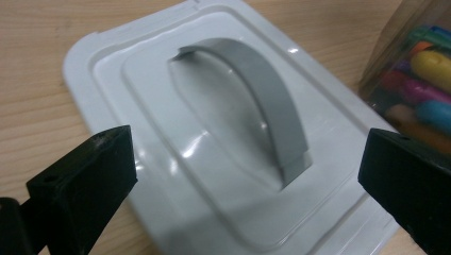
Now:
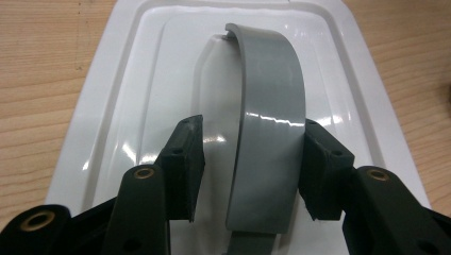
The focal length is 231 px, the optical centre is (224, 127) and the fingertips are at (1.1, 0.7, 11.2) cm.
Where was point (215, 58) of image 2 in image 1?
[180, 76]
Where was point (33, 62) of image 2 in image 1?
[20, 81]
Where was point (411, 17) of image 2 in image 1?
[335, 29]
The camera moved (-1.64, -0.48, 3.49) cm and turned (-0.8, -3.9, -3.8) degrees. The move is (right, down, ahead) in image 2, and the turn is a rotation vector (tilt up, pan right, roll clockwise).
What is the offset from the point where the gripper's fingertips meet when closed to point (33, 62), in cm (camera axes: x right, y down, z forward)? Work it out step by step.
Match in image 1: (20, 81)
Lens distortion: small
With the camera's turn undone = (20, 81) rotated by (0.8, 3.9, 3.8) degrees = (49, 68)
Disparity in x = 49 - 33 = 16 px
Pixels from centre = 49 - 224 = -175 px
Depth = (focal length × move right - pixels from centre × move ahead) / disparity = (231 × (-1.64) - (-175) × 3.49) / 16 = (-378.84 - (-610.75)) / 16 = 231.91 / 16 = 14.5 cm
Right of the camera = (x - centre x) × depth / focal length = (33 - 224) × 14.5 / 231 = -12.0 cm
Down from the camera = (y - centre y) × depth / focal length = (62 - 127) × 14.5 / 231 = -4.1 cm
Offset = (right, down, depth) - fingertips = (-12.0, -4.1, 14.5) - (1.1, 0.7, 11.2) = (-13.1, -4.8, 3.3) cm
Between the fingers? no
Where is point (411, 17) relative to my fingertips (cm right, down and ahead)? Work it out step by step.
Match in image 1: (335, 29)
Lens distortion: small
With the camera's turn undone = (335, 29) rotated by (0.8, 3.9, 3.8) degrees = (363, 30)
Disparity in x = 363 - 411 = -48 px
Pixels from centre = 363 - 224 = 139 px
Depth = (focal length × move right - pixels from centre × move ahead) / disparity = (231 × (-1.64) - 139 × 3.49) / (-48) = (-378.84 - 485.11) / (-48) = -863.95 / (-48) = 18.0 cm
Right of the camera = (x - centre x) × depth / focal length = (411 - 224) × 18.0 / 231 = 14.6 cm
Down from the camera = (y - centre y) × depth / focal length = (17 - 127) × 18.0 / 231 = -8.6 cm
Offset = (right, down, depth) - fingertips = (14.6, -8.6, 18.0) - (1.1, 0.7, 11.2) = (13.5, -9.3, 6.8) cm
Between the fingers? no
